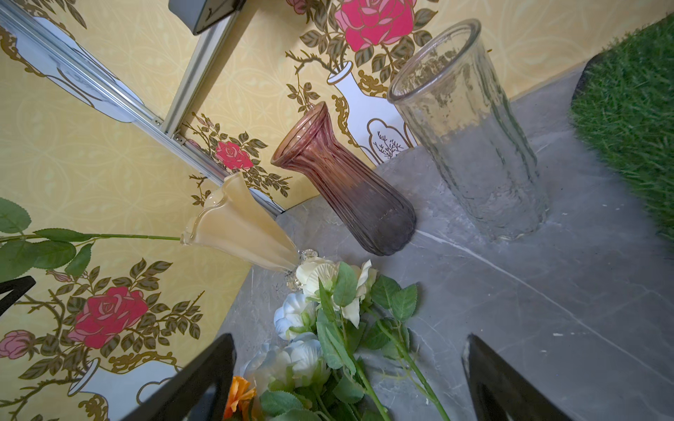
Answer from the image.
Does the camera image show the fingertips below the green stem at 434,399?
no
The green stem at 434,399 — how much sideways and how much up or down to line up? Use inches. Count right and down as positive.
(3.2, 6.2)
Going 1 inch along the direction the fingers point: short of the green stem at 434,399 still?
yes
